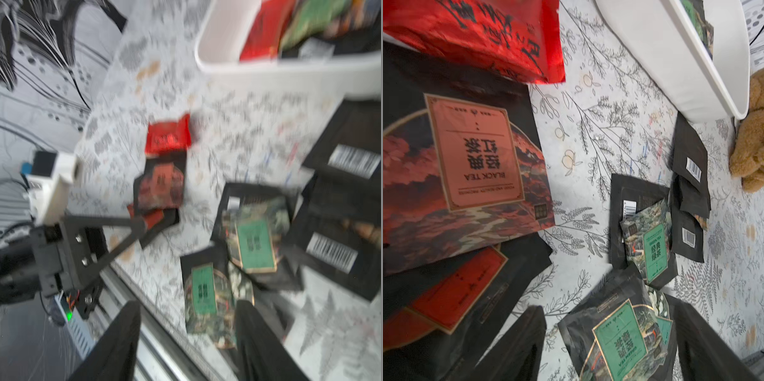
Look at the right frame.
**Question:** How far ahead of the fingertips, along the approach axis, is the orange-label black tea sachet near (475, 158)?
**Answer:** 0.042 m

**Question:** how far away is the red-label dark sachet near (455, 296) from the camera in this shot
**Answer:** 0.098 m

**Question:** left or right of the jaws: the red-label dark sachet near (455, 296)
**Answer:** Left

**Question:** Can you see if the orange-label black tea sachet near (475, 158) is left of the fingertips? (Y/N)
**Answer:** Y

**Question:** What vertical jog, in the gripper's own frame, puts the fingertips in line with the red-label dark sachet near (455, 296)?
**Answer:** Up by 0.004 m

